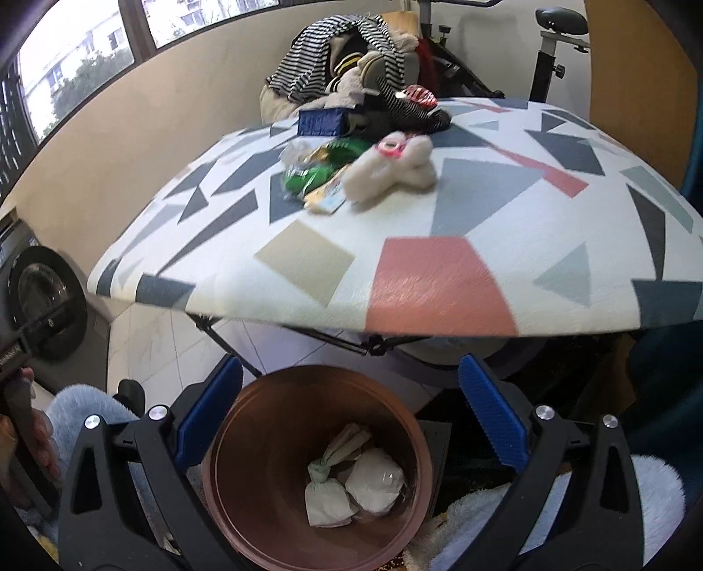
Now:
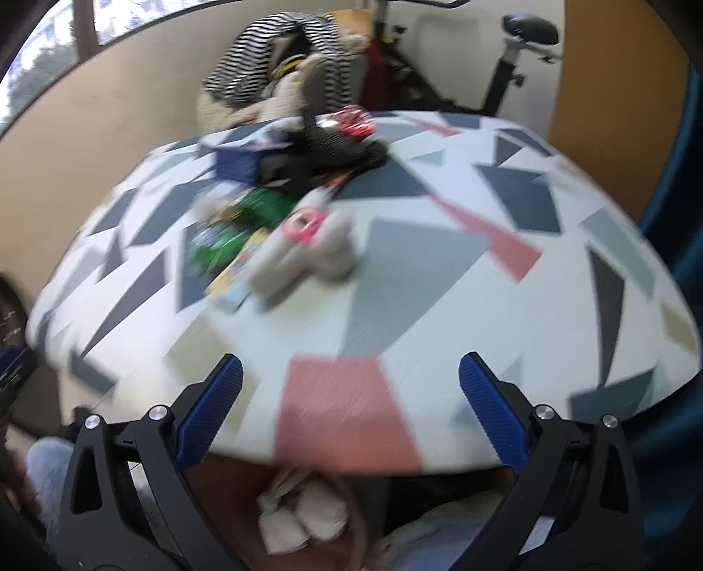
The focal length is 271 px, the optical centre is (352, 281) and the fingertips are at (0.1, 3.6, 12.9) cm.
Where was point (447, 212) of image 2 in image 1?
[506, 156]
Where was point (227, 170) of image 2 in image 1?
[311, 128]
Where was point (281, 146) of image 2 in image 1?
[362, 105]
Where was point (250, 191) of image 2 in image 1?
[335, 140]
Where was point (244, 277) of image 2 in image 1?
[340, 190]
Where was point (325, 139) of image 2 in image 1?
[399, 103]
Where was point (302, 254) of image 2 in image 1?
[393, 164]
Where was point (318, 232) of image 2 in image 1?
[406, 149]
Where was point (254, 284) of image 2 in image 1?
[351, 187]
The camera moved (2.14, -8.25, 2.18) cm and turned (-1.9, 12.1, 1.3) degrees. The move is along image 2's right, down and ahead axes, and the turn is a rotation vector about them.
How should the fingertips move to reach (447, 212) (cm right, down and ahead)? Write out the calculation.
Same point in image 1: (506, 156)
Lens distortion: too large to triangulate
Estimated depth ≈ 23.9 cm
Right of the camera ≈ 9.0 cm
Down from the camera ≈ -6.5 cm
From the fingertips = (right, down, depth) - fingertips = (9.0, -6.5, 23.9) - (0.1, 3.6, 12.9) = (8.9, -10.1, 11.0) cm
Between the fingers? no
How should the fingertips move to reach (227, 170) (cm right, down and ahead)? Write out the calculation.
Same point in image 1: (311, 128)
Lens distortion: too large to triangulate
Estimated depth ≈ 25.6 cm
Right of the camera ≈ -13.6 cm
Down from the camera ≈ -12.2 cm
From the fingertips = (right, down, depth) - fingertips = (-13.6, -12.2, 25.6) - (0.1, 3.6, 12.9) = (-13.7, -15.8, 12.7) cm
Between the fingers? no
